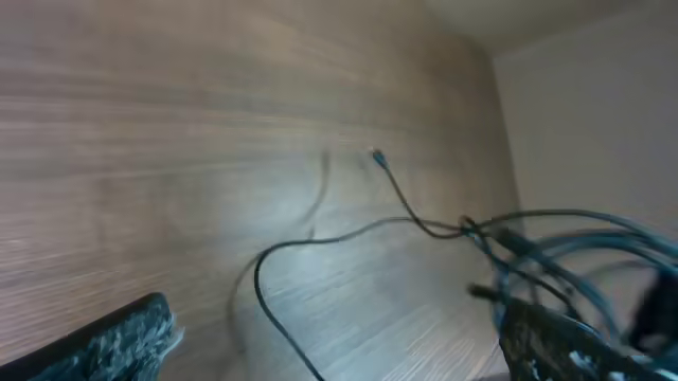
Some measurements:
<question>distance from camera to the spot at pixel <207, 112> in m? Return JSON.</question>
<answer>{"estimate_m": 0.26}</answer>
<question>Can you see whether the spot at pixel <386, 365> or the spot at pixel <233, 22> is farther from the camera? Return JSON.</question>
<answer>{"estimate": "spot at pixel <386, 365>"}</answer>
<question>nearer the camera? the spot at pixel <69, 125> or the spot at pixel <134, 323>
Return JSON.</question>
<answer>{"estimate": "spot at pixel <134, 323>"}</answer>
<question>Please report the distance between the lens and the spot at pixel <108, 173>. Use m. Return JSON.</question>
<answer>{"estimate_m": 0.20}</answer>
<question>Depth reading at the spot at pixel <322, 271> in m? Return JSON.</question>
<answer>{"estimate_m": 0.32}</answer>
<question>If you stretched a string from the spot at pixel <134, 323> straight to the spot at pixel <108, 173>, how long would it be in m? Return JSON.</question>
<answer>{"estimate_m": 0.16}</answer>
